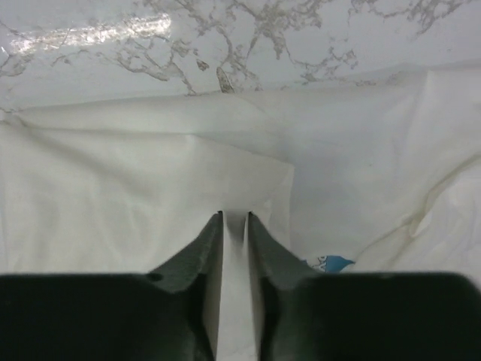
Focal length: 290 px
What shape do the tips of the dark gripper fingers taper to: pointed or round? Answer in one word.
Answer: Pointed
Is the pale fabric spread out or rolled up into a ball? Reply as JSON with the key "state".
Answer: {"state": "spread out"}
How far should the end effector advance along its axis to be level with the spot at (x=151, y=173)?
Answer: 51 mm.
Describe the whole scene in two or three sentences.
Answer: A pale, whitish piece of fabric lies on a shiny white surface with grey marble-like veins. Two dark gripper fingers reach in from the bottom of the view over the cloth. The fabric has some creases and overlapping layers, and a small blue patch shows near the gripper.
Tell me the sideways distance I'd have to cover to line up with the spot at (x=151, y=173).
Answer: Left: 56 mm.
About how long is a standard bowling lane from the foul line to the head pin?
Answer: About 18 metres (60 feet)
